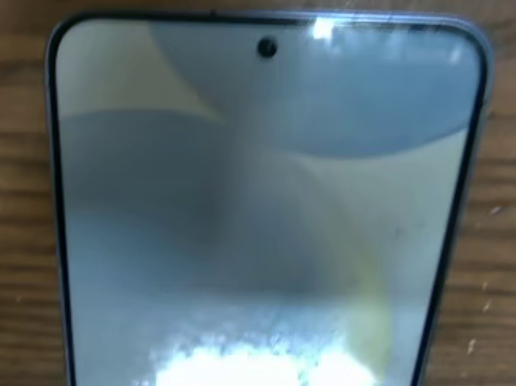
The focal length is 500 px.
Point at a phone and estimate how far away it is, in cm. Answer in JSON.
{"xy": [264, 132], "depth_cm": 9.6}
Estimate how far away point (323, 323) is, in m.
0.111
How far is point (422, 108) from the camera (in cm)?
9.3
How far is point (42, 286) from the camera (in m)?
0.110
